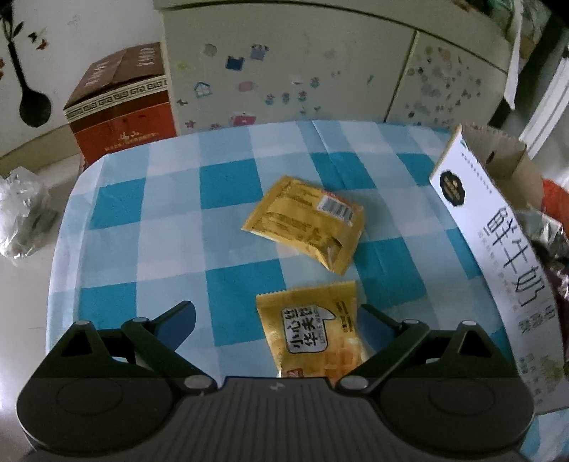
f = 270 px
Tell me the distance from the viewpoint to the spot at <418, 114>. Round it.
about 30 cm
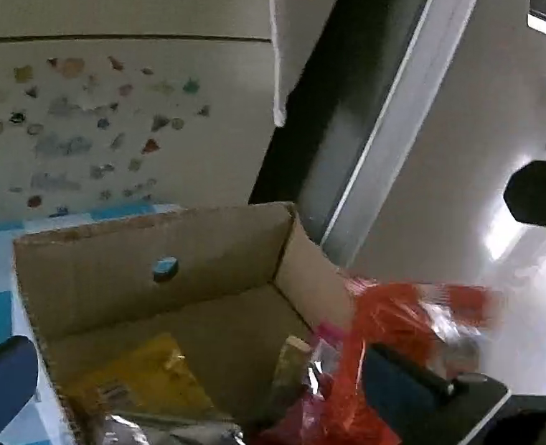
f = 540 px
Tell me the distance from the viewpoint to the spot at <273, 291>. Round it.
about 38 cm
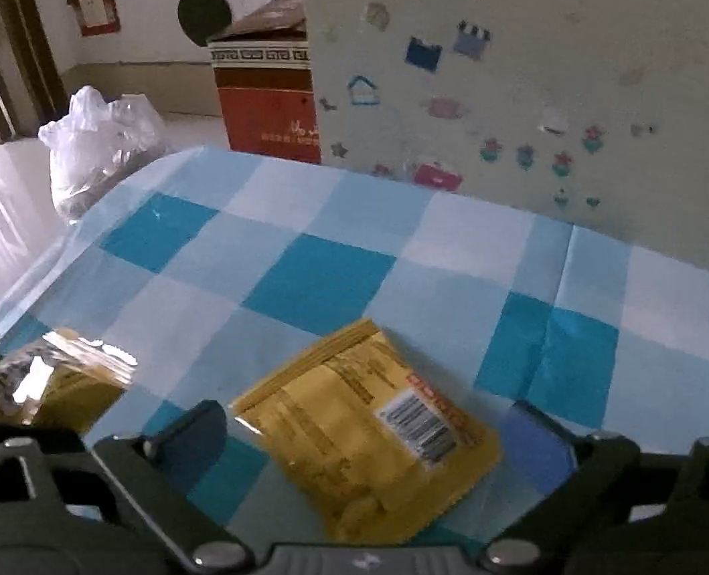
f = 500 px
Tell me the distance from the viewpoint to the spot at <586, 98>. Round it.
about 20 cm
